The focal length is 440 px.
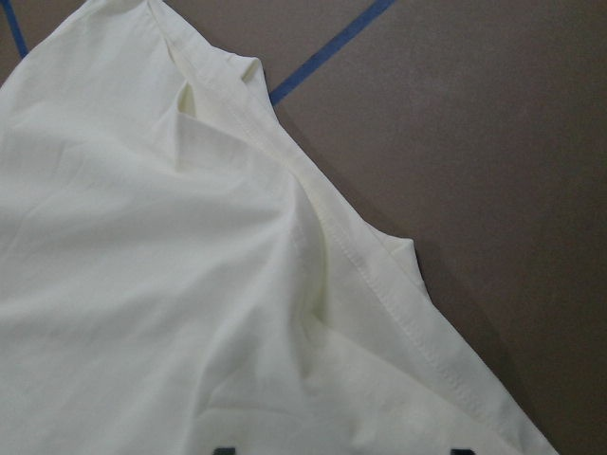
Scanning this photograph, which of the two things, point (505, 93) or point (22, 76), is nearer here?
point (505, 93)

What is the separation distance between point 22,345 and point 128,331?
10.3 centimetres

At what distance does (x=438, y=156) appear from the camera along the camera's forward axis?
0.236m

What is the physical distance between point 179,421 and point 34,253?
185 millimetres

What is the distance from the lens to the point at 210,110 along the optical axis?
304mm

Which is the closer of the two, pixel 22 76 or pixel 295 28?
pixel 295 28

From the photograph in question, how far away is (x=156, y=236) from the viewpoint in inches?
11.38

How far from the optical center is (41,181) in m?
0.347

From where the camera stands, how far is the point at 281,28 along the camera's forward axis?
0.982 ft

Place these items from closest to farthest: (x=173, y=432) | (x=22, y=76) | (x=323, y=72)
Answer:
(x=173, y=432) < (x=323, y=72) < (x=22, y=76)

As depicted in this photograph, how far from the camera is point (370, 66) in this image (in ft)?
0.868

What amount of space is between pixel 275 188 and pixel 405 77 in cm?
10.0

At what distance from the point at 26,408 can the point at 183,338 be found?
5.58 inches

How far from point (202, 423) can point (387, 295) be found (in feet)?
0.401

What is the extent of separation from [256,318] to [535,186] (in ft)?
0.512

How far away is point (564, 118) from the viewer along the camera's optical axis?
215 mm

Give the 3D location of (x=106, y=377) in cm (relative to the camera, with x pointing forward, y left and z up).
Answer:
(28.4, 12.8, -9.8)

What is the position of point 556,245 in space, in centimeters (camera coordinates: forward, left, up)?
(20.4, -11.7, -0.9)

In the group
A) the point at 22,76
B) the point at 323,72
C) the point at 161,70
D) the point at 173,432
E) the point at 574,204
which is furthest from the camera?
the point at 22,76

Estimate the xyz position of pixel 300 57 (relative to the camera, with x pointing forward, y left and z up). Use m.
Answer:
(0.287, 0.003, 0.111)

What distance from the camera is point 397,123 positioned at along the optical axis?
24.9 centimetres

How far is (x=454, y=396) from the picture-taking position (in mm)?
202

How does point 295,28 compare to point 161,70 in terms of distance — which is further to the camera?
point 161,70
